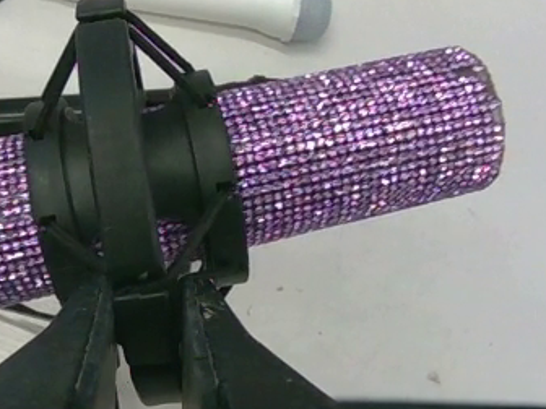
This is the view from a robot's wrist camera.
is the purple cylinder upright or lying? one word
lying
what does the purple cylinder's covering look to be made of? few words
small rhinestones or glittery beads
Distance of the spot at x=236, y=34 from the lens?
23.0 inches
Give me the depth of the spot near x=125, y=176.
4.9 inches
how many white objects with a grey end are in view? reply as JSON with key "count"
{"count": 1}
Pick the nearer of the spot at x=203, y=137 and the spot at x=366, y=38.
The spot at x=203, y=137
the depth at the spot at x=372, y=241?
22.2 inches
